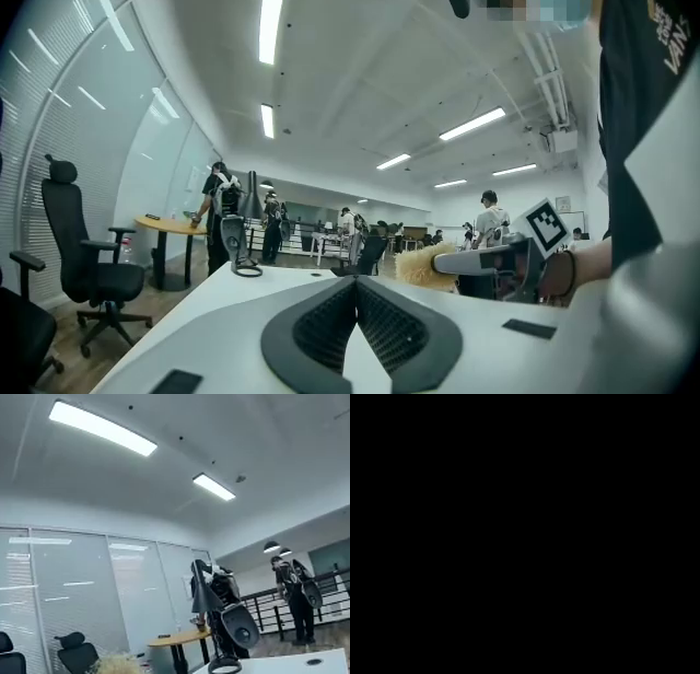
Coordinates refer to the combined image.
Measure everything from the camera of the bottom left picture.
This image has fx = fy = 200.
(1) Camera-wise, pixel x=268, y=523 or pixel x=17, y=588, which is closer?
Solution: Should be pixel x=17, y=588.
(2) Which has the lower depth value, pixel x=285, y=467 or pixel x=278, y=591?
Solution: It looks like pixel x=278, y=591 is nearer.
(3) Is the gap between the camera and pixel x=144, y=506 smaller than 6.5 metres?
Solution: yes
